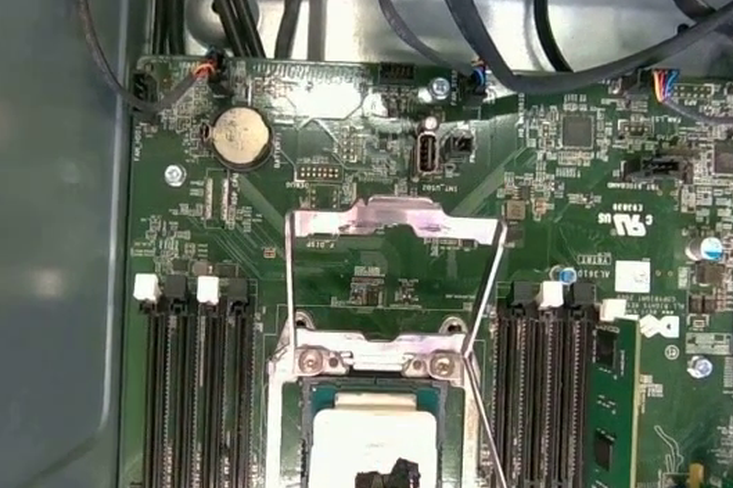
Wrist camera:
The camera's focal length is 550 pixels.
Prompt: Starting above the thin retention lever, does the gripper need to move left in the image to reach the round coin battery located at (243, 136)?
Response: yes

Prompt: Using only one horizontal arrow key, which one, right or left, walks a crosshair from the thin retention lever onto the round coin battery located at (243, 136)?
Response: left

Prompt: Working up from the photo's lower edge, would the round coin battery located at (243, 136) be met sooner than the cpu?
Response: no

